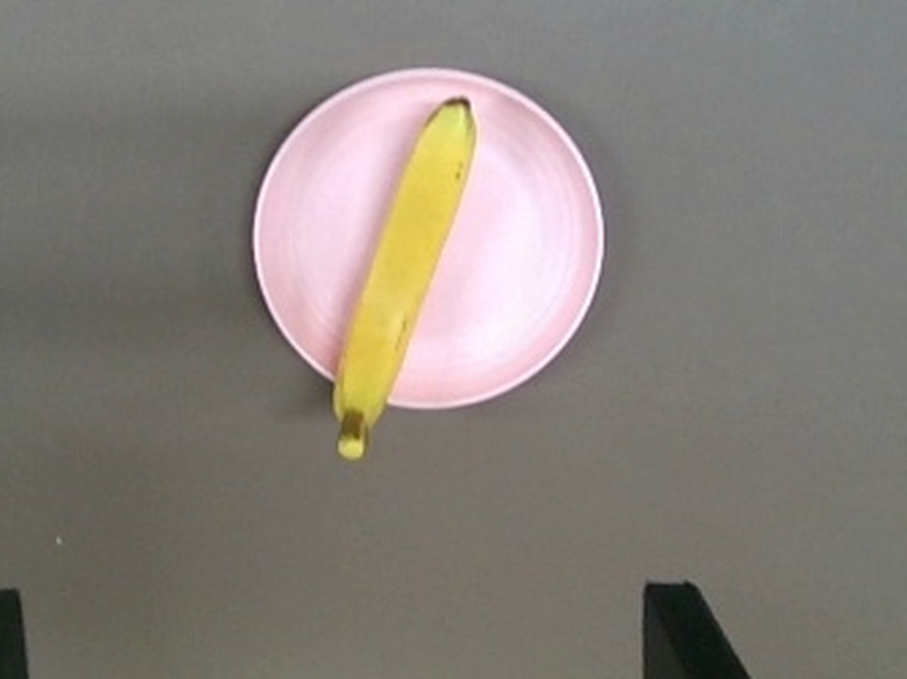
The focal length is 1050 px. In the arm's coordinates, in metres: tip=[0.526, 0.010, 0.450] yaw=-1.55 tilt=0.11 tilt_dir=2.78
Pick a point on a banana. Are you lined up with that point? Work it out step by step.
Banana: pixel (431, 190)
Going straight down, the gripper lands at: (409, 159)
Error right in the picture ≈ 0.012 m
Error up in the picture ≈ -0.016 m
Picture right, in the arm's axes = (cos(yaw), sin(yaw)) = (cos(-1.55), sin(-1.55)) = (0.021, -1.000)
Picture up, in the arm's axes = (-sin(yaw), cos(yaw)) = (1.000, 0.021)
Move = error right × picture right + error up × picture up = 0.012 × (0.021, -1.000) + (-0.016) × (1.000, 0.021) = (-0.016, -0.012) m
New position = tip + move = (0.526, 0.010) + (-0.016, -0.012) = (0.510, -0.002) m
Distance to move = √((-0.016)² + (-0.012)²) = 0.02000 m
Lined up (within 0.02 m)? 0.02000 ≥ 0.02, so no
